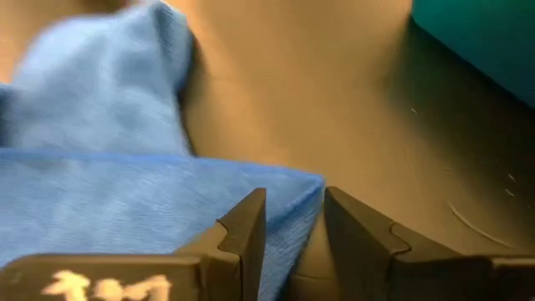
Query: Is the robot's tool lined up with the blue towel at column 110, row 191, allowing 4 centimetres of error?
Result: No.
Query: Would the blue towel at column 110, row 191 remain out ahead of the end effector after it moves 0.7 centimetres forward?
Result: Yes.
